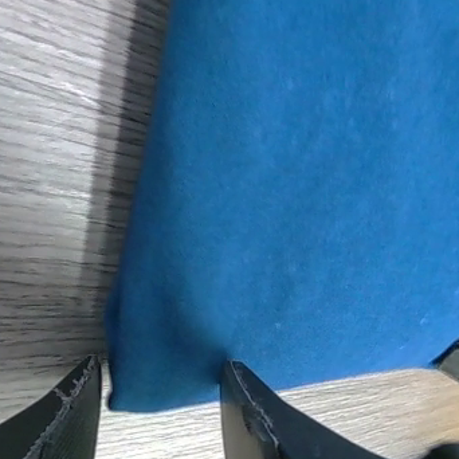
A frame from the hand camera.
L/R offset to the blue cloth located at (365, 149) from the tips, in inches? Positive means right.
2.5

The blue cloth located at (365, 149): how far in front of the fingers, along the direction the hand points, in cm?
6.1

